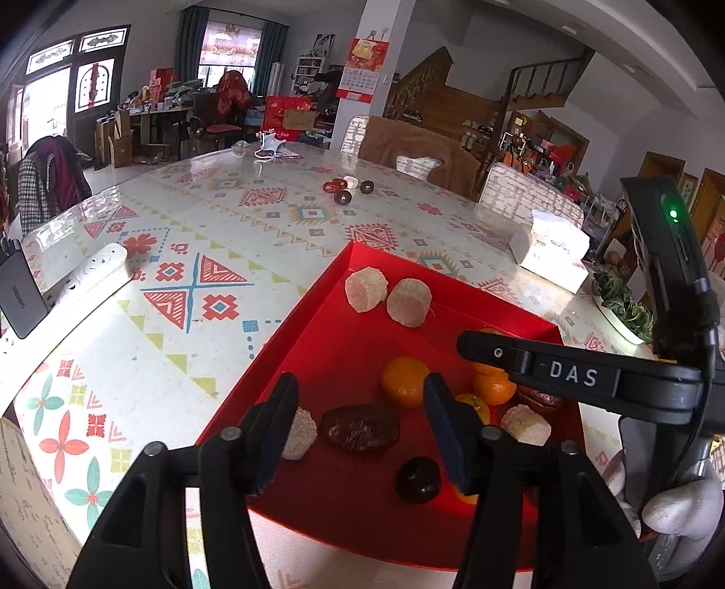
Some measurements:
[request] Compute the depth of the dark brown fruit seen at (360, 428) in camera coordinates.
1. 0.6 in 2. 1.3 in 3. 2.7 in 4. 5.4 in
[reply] 4
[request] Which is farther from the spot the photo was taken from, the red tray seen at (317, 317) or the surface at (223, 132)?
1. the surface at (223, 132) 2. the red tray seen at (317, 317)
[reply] 1
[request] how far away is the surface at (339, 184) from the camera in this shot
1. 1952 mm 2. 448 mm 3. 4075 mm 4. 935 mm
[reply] 2
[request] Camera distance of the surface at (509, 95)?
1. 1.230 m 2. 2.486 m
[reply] 2
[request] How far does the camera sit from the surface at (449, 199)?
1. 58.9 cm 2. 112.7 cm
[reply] 1
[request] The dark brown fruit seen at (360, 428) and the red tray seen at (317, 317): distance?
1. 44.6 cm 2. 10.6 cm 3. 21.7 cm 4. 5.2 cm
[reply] 2
